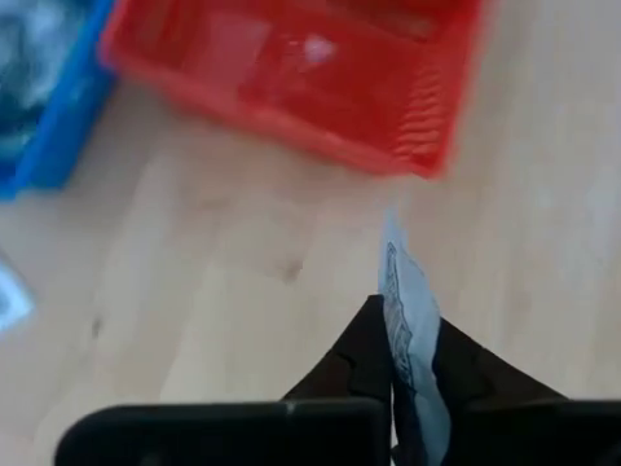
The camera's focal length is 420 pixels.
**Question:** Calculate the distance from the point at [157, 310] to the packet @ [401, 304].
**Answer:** about 16.5 cm

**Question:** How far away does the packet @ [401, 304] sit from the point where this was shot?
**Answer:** about 8.5 cm

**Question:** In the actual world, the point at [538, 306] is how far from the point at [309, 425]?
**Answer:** about 24.9 cm

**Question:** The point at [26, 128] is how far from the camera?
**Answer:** about 20.9 cm

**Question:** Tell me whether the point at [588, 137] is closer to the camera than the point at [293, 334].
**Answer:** no

